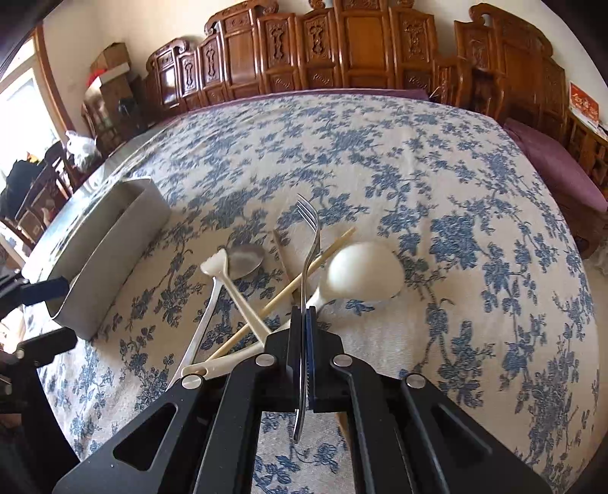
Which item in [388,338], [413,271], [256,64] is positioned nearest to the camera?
[388,338]

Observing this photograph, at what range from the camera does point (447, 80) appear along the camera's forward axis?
0.50 meters

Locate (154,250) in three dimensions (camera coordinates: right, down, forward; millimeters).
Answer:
(-168, -7, 228)

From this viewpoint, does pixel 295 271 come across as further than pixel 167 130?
No

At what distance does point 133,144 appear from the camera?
26.53 inches

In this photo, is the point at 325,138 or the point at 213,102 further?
the point at 213,102

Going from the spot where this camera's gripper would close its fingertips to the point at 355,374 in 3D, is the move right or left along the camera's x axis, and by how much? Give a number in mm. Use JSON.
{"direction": "right", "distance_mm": 17}

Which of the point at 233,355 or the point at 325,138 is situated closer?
the point at 233,355

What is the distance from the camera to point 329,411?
2.58 inches

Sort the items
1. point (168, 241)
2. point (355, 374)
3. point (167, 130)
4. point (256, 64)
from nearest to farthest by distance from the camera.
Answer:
point (355, 374)
point (168, 241)
point (167, 130)
point (256, 64)

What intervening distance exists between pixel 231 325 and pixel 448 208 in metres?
0.22

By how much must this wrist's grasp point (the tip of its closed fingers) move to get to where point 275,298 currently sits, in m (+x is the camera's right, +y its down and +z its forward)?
(-0.020, -0.008, 0.031)

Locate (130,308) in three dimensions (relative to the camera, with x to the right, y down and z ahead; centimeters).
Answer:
(-17.2, 5.2, 18.3)

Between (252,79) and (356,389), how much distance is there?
1480mm

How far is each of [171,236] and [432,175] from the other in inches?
12.11

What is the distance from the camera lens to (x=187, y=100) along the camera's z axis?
1244 mm

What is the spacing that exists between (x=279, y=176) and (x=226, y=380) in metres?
0.24

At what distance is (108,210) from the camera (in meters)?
0.26

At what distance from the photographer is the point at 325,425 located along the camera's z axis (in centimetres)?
10.9

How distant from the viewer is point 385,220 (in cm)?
19.8

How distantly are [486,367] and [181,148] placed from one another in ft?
1.92

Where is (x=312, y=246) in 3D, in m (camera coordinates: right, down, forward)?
(0.008, -0.008, 0.182)

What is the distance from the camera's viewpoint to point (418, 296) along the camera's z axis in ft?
0.49

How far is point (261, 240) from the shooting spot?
8.14 inches

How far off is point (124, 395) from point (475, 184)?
41.4cm

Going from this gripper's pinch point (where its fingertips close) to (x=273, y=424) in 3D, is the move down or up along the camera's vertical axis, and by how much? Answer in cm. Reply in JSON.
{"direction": "down", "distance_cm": 6.4}

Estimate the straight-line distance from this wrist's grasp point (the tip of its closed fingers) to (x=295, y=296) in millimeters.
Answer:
37
